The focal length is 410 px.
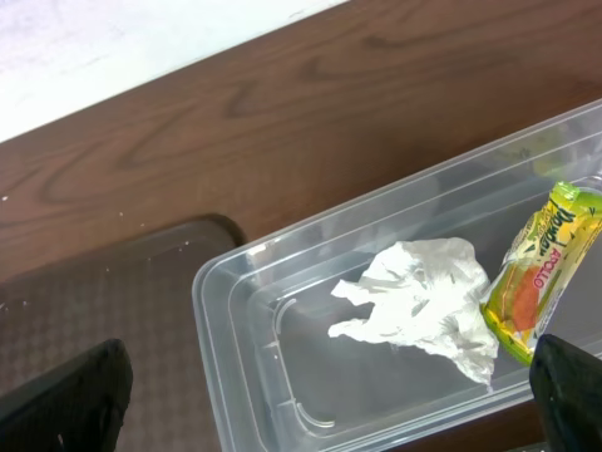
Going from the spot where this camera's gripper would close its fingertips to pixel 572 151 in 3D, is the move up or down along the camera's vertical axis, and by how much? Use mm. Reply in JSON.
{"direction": "up", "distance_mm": 86}

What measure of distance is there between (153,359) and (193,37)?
0.344 metres

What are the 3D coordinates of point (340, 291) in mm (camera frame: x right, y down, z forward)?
(31, 51, 316)

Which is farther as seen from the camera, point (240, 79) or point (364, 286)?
point (240, 79)

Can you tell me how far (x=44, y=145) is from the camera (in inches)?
20.06

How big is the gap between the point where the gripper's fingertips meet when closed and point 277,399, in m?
0.243

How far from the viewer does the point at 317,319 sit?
329mm

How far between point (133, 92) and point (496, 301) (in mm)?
460

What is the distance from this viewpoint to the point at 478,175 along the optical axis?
26.0cm

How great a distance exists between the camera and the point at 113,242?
0.423 m

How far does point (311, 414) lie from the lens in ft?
0.999

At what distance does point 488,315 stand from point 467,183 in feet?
0.296

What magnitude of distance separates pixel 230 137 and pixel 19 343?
0.288 m

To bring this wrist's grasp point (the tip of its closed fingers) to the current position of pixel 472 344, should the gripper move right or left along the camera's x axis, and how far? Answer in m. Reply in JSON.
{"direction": "right", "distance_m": 0.111}

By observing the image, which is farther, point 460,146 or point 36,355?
point 36,355

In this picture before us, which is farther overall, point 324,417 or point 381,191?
point 324,417

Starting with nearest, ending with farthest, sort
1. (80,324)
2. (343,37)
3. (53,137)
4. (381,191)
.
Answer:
(381,191) → (80,324) → (343,37) → (53,137)

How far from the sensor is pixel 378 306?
299 millimetres

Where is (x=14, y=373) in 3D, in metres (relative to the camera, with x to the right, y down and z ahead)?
(-0.269, 0.139, 0.395)

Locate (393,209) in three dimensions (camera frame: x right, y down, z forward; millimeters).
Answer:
(61, -11, 266)

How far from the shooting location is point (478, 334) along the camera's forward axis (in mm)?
267

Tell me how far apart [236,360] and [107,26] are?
0.375m

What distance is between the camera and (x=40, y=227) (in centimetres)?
46.0

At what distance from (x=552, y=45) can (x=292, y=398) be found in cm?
38.5

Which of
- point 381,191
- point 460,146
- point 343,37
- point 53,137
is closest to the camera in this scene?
point 381,191

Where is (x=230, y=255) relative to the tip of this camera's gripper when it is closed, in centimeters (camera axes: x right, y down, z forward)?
(-4.9, -1.6, 16.3)

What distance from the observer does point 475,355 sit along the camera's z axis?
0.877ft
